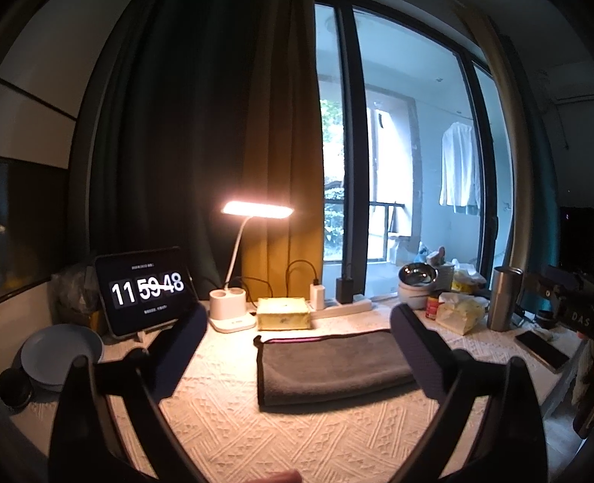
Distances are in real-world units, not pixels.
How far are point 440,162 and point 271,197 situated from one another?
2126 millimetres

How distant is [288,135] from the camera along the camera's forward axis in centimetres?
55.1

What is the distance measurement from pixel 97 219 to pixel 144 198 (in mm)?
166

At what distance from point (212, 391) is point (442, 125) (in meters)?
2.53

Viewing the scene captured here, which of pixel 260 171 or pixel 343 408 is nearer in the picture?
pixel 343 408

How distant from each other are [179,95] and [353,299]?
2.482 feet

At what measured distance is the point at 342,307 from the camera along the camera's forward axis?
591 millimetres

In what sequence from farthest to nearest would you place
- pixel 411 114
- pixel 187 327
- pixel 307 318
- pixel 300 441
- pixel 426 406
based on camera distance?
pixel 411 114, pixel 307 318, pixel 426 406, pixel 300 441, pixel 187 327

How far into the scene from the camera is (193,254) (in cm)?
56.7

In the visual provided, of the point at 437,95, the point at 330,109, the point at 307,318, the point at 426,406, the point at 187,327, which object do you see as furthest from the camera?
the point at 437,95

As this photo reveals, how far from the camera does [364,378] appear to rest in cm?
29.9

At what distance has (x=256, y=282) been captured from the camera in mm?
625

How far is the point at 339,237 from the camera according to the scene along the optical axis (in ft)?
2.88

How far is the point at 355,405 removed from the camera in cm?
26.3

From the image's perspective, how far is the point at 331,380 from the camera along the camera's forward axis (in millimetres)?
312

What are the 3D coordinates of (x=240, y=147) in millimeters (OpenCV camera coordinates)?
(-156, -257, 588)

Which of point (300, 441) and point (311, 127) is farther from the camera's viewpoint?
point (311, 127)

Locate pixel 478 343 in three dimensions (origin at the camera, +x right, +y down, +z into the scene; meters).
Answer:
(0.399, 0.223, 0.357)

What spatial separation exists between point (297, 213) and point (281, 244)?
93 mm

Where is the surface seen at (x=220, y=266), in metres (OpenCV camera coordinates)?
(-0.211, 0.068, 0.613)

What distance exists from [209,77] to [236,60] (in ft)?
0.38

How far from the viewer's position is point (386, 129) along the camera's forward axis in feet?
7.18

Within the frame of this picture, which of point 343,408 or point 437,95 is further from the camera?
point 437,95
